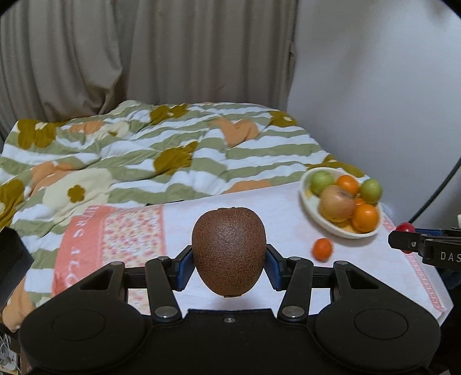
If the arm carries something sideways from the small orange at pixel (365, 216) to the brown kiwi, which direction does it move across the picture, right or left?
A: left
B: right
A
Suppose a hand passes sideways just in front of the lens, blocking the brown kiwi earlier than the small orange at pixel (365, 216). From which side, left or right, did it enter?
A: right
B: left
B
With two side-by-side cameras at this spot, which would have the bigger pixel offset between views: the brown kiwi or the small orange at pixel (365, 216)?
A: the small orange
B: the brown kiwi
B
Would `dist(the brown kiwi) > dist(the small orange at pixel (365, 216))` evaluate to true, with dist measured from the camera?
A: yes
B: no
B
